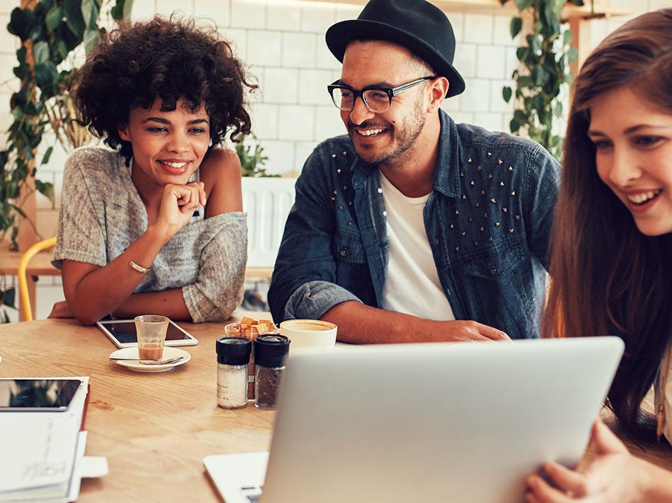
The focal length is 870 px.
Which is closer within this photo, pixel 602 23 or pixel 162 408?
pixel 162 408

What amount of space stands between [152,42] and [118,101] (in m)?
0.17

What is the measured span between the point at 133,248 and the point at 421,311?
27.2 inches

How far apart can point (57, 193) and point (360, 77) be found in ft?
6.14

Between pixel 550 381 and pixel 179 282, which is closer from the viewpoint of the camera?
pixel 550 381

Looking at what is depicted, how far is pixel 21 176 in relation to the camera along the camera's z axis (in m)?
3.10

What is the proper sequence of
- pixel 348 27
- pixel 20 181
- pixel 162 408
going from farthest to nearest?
1. pixel 20 181
2. pixel 348 27
3. pixel 162 408

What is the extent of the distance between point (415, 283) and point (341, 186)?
0.98 ft

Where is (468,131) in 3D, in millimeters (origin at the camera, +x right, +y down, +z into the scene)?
(330, -300, 2161)

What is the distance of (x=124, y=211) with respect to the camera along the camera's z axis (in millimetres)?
2113

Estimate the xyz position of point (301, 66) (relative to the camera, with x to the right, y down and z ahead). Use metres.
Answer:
(-0.15, -0.79, 3.69)

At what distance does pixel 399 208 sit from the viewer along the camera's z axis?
7.05 ft

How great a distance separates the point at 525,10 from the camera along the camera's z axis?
11.6ft

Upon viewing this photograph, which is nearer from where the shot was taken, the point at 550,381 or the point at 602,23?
the point at 550,381

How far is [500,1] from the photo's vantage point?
3520 mm

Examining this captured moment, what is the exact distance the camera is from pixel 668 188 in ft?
3.80

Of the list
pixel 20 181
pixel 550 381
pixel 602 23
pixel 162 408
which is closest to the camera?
pixel 550 381

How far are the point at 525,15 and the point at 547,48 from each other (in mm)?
264

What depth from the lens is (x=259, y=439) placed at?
3.98 feet

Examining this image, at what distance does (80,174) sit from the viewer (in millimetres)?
2099

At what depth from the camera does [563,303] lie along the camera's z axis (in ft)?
4.74

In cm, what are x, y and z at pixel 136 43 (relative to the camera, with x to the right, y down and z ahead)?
(-50, -52, 216)

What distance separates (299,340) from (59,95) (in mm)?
1936
